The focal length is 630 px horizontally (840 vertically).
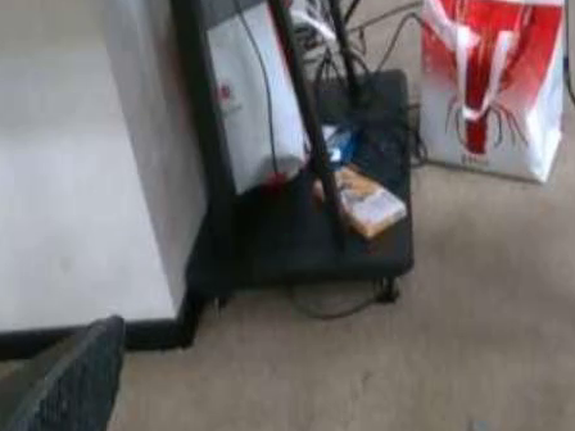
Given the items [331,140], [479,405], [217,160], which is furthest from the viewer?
[331,140]

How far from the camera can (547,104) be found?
4.167 ft

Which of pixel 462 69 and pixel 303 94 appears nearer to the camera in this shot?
pixel 303 94

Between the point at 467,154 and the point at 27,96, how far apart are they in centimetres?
85.9

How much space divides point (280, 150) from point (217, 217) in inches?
6.27

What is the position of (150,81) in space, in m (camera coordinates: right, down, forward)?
(-0.219, -0.158, 1.041)

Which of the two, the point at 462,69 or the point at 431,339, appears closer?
the point at 431,339

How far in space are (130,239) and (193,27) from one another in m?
0.274

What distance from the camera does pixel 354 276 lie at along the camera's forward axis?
3.561ft

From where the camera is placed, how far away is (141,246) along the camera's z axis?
104.3 cm

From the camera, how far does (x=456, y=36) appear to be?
1.268m

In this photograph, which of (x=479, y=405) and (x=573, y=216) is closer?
(x=479, y=405)

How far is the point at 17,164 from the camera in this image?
1010 millimetres

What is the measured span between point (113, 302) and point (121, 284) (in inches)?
1.15

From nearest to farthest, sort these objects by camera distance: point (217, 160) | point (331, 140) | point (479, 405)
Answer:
1. point (479, 405)
2. point (217, 160)
3. point (331, 140)

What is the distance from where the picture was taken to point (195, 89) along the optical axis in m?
1.049

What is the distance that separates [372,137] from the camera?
4.450 feet

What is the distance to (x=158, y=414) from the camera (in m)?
1.006

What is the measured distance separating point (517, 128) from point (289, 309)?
54.3 centimetres

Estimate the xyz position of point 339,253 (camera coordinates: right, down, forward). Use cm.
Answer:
(9.3, 5.3, 110.9)

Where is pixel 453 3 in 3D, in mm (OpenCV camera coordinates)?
(335, -317, 1276)

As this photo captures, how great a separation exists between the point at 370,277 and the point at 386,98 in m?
0.501

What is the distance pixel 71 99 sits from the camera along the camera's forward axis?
0.954m
